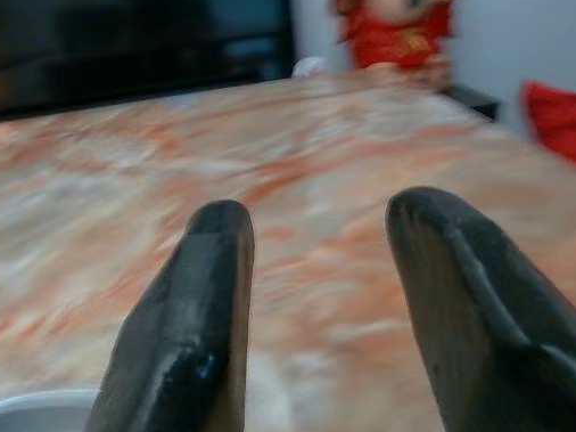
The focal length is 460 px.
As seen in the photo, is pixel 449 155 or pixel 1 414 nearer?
pixel 1 414

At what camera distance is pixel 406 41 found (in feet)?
3.804

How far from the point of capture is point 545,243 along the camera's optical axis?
0.987 ft

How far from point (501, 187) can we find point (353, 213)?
0.124 meters

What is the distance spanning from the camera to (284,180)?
42.2cm

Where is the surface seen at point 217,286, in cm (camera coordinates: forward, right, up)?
(6.5, -1.0, -1.0)

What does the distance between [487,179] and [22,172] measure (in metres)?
0.505

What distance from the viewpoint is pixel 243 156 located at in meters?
0.486

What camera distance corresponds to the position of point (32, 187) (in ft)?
1.582

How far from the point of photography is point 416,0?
1106 millimetres

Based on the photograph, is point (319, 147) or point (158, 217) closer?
point (158, 217)

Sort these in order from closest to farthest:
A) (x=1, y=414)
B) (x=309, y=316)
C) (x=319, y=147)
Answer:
(x=1, y=414) < (x=309, y=316) < (x=319, y=147)

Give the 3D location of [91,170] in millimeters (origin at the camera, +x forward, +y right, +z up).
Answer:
(506, -221, 51)

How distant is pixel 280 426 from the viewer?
0.635 feet

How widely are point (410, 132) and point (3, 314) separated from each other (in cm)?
41.2

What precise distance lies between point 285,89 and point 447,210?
2.576 feet

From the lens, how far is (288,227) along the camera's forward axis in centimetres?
34.4

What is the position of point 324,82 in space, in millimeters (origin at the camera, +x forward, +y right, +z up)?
(854, 67, 243)

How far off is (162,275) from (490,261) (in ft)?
0.161

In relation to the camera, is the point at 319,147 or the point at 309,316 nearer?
the point at 309,316

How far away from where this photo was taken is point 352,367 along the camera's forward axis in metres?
0.220

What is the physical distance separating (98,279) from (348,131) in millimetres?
325

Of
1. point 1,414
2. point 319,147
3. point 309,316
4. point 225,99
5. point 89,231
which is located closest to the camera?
point 1,414
